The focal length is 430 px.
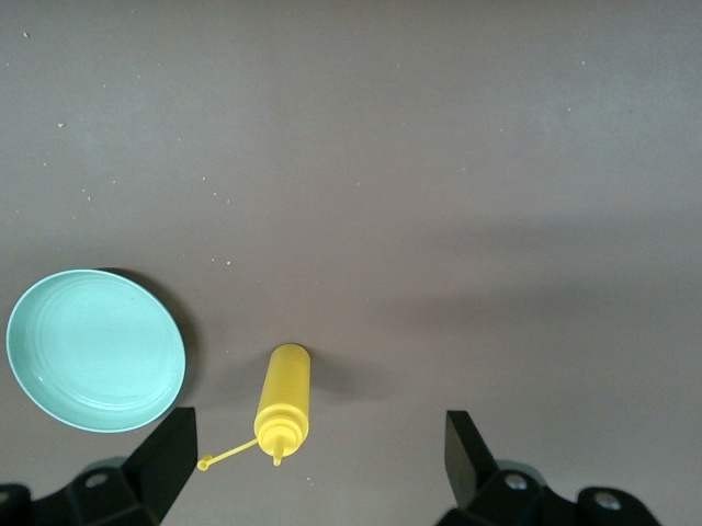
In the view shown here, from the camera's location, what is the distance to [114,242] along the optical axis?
0.471 metres

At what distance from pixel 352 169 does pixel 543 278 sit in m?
0.247

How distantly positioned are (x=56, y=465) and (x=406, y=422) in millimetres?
448

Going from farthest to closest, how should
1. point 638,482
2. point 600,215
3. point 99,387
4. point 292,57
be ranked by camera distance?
1. point 638,482
2. point 99,387
3. point 600,215
4. point 292,57

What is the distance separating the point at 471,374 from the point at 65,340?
18.87 inches

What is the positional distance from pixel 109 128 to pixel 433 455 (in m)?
0.533

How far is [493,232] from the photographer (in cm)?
46.6

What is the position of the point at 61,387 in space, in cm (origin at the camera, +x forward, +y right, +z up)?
(50.2, -34.9, -14.7)

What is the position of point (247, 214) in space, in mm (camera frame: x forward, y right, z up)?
(463, -116, 55)

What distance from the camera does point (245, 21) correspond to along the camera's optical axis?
0.419 meters

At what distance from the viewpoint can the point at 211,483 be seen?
1.783ft

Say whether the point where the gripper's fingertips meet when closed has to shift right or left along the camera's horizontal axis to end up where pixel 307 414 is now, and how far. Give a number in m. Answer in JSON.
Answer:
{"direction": "left", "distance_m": 0.029}

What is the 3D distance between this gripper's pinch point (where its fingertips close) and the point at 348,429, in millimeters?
388

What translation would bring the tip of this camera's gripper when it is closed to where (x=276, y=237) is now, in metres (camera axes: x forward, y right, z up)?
(0.304, -0.074, 0.090)

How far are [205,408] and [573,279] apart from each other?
46.1 centimetres

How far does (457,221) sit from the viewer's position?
0.463 meters

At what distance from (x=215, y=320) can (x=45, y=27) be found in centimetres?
34.3

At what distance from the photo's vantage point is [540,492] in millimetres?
100

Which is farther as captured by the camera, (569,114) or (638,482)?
(638,482)

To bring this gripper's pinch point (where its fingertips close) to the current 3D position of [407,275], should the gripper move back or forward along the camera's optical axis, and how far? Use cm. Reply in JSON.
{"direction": "forward", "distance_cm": 31.2}

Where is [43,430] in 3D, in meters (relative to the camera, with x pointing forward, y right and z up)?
(0.524, -0.387, -0.207)

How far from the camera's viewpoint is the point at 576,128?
1.451 ft

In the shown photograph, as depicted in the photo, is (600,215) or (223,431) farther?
(223,431)

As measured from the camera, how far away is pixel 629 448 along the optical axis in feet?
1.739

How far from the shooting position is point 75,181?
45.6 centimetres

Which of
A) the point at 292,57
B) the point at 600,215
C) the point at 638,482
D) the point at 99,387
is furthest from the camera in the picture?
the point at 638,482
